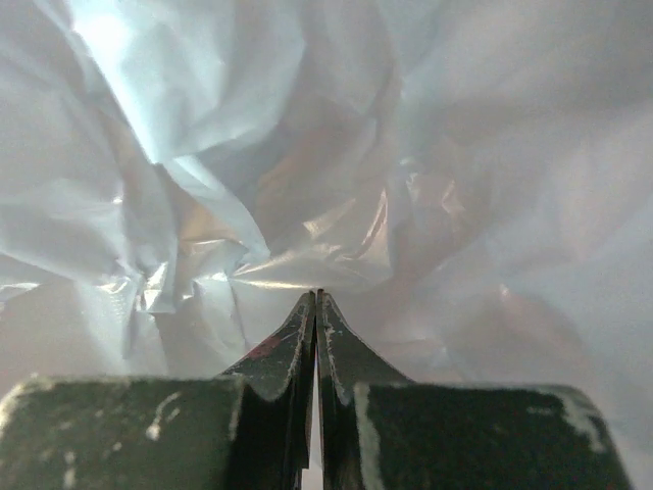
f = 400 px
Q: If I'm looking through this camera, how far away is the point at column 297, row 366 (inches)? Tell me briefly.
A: Maybe 3.3 in.
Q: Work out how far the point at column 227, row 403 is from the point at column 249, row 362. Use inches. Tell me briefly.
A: approx 2.1 in
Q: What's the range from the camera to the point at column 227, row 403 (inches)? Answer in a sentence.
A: I'd say 1.3 in.
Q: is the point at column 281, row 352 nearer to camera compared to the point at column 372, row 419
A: No
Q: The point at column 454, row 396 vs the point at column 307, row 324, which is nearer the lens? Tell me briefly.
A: The point at column 454, row 396.
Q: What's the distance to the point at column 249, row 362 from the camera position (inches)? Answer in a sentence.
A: The camera is 3.3 in from the point at column 249, row 362.
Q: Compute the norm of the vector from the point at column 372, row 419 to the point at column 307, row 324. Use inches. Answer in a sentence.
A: I'd say 3.2 in.
